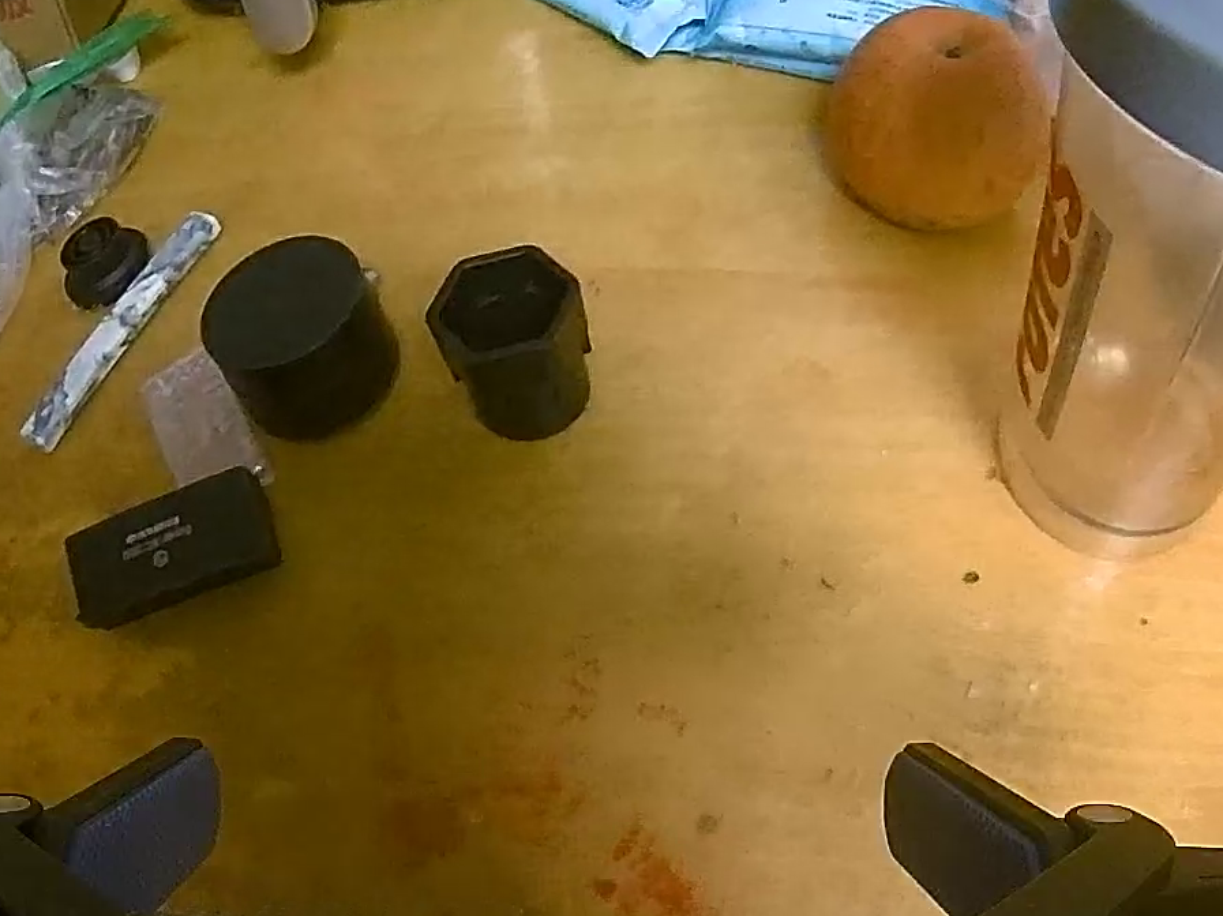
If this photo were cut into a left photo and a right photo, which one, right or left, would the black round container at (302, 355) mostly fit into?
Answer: left
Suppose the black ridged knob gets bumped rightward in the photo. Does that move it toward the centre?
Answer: yes
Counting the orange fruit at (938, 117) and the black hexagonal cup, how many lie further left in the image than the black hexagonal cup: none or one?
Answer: none
